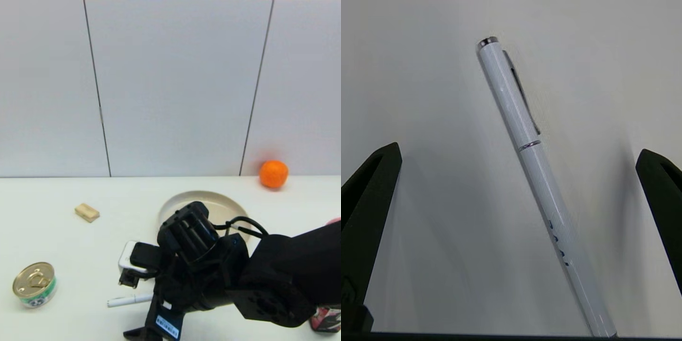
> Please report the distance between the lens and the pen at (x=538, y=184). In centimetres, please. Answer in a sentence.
The pen at (x=538, y=184) sits about 14.1 cm away.
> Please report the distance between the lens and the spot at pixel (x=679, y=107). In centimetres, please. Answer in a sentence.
The spot at pixel (x=679, y=107) sits about 15.7 cm away.
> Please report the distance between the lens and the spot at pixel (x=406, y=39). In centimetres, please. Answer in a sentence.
The spot at pixel (x=406, y=39) sits about 13.7 cm away.
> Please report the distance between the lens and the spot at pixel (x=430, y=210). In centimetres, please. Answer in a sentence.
The spot at pixel (x=430, y=210) sits about 13.5 cm away.
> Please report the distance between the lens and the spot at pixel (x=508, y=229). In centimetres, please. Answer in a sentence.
The spot at pixel (x=508, y=229) sits about 14.1 cm away.
